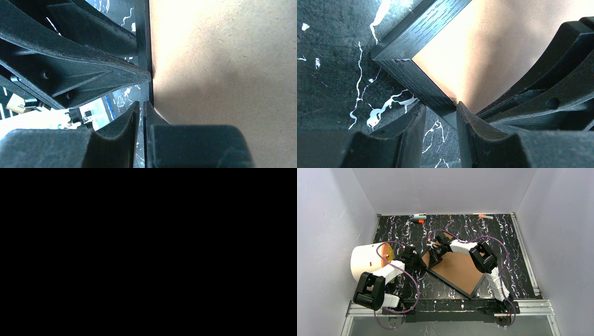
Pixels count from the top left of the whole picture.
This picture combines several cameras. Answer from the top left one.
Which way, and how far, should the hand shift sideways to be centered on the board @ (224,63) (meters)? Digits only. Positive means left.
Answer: -0.05
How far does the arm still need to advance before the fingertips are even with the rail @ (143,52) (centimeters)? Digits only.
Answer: 3
